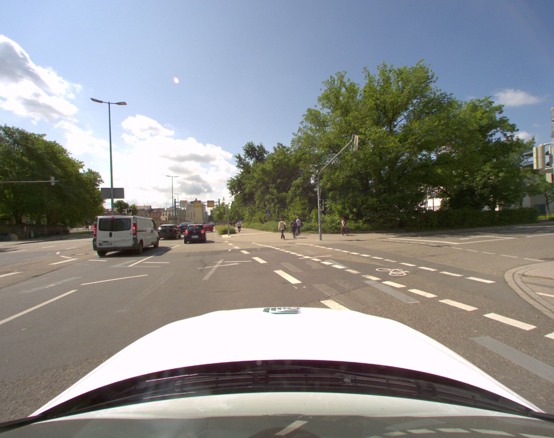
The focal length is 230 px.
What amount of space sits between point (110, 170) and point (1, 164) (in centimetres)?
2667

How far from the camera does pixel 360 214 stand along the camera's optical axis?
76.8 ft

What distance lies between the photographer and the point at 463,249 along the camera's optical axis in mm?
10240

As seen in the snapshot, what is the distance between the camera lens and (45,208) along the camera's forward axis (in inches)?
1359

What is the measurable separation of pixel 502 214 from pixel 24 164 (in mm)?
64525

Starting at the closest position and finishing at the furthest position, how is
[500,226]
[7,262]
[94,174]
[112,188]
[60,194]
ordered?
[7,262], [112,188], [500,226], [60,194], [94,174]

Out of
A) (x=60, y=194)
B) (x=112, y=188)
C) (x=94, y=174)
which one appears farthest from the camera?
(x=94, y=174)

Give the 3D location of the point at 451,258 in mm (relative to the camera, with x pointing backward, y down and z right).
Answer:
(-8276, 1427, 6343)

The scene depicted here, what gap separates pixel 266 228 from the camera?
107ft

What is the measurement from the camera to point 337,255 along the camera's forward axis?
9.38 metres

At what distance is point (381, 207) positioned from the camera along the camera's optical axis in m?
22.3

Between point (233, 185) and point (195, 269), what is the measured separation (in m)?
42.0

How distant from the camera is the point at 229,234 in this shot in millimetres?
27281

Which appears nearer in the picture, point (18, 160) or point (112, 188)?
point (112, 188)

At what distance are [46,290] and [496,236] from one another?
2206cm

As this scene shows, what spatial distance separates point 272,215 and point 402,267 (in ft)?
87.3

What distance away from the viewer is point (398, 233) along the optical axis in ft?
68.1

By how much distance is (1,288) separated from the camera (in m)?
5.80

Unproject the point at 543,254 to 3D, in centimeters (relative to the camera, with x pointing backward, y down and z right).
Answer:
(-866, 134, 1018)

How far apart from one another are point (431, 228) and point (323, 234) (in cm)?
1129

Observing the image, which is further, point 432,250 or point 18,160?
point 18,160

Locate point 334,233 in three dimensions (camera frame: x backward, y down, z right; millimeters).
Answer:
(-22552, 1442, 5706)

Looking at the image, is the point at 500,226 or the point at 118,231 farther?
the point at 500,226
